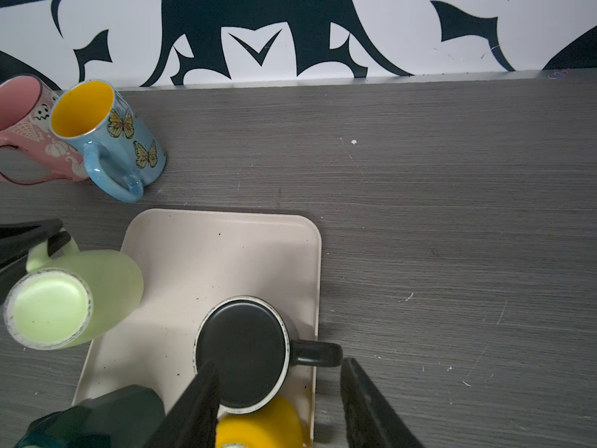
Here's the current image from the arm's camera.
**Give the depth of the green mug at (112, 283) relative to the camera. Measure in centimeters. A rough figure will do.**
23 centimeters.

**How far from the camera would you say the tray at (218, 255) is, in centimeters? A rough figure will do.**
32 centimeters.

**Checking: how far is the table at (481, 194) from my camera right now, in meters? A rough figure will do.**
0.34 meters.

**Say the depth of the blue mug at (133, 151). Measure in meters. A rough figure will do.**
0.32 meters.

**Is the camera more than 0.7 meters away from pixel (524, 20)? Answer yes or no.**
No.

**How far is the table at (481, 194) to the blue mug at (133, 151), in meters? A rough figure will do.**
0.45 meters.

